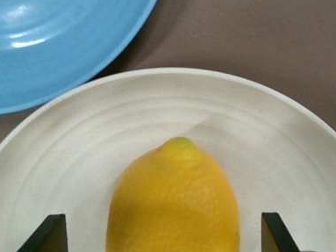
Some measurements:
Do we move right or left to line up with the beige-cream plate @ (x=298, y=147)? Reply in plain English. right
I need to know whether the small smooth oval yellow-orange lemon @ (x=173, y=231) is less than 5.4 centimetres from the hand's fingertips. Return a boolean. True
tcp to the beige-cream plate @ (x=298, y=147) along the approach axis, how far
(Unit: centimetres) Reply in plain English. 0.8 centimetres from the fingertips.
